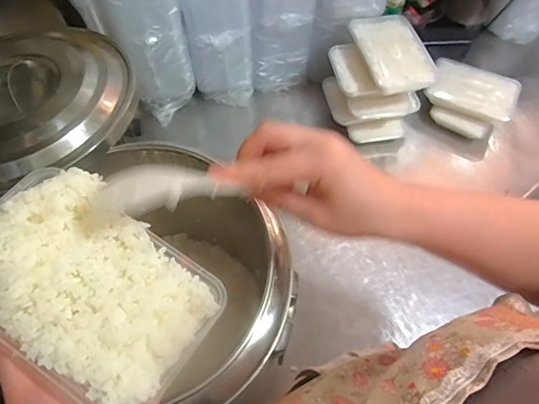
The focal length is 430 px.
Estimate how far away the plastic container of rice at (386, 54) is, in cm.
75.6
